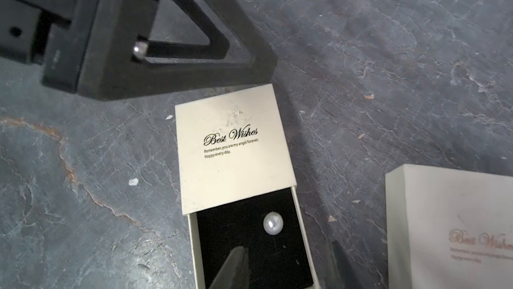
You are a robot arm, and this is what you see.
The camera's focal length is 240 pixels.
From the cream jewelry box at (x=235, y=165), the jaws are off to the right as seen in the photo.
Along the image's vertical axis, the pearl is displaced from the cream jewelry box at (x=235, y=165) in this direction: down.
